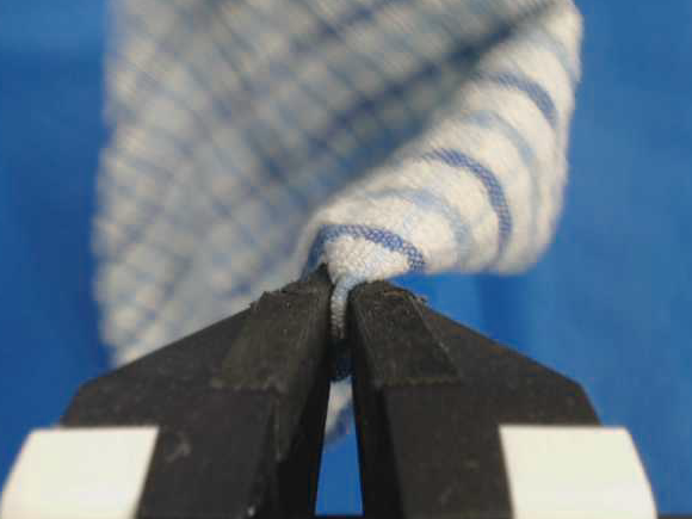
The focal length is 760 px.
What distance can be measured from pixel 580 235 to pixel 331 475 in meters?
0.16

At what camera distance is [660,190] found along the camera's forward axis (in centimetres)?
36.6

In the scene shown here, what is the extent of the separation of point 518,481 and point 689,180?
0.33 metres

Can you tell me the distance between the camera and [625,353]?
34.8 centimetres

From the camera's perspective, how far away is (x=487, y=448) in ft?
0.28

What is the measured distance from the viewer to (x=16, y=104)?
0.37m

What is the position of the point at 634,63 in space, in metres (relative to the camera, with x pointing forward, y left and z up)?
(0.377, -0.143, 0.097)

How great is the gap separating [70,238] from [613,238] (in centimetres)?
25.6

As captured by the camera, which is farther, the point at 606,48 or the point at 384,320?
the point at 606,48

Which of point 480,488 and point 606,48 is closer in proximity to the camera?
point 480,488

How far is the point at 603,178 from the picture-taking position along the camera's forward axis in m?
0.37

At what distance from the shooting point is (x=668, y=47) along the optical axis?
37.8cm

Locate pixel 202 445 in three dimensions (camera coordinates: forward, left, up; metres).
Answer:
(0.083, 0.016, -0.021)

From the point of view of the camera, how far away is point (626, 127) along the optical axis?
371mm

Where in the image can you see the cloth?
(358, 155)

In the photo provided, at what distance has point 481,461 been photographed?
0.264 ft

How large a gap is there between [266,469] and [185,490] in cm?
1.4

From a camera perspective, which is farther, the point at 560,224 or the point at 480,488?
the point at 560,224
